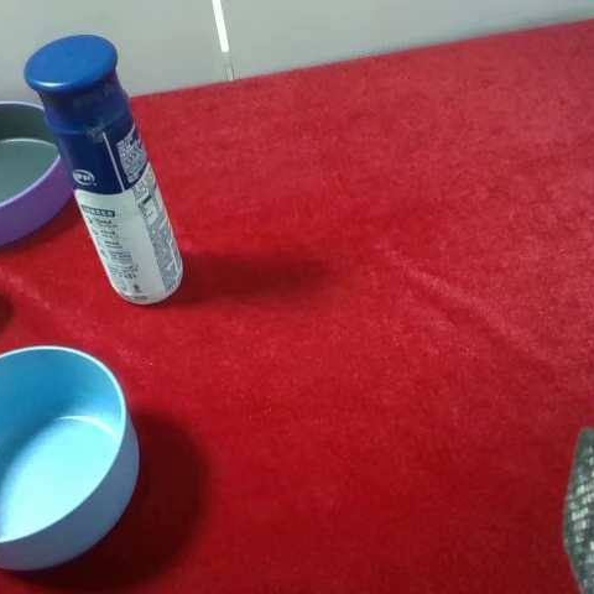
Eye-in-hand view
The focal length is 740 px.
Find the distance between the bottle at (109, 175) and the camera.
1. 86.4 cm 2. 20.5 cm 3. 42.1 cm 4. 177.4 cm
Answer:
3
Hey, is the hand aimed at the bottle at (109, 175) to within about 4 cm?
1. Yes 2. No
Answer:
2
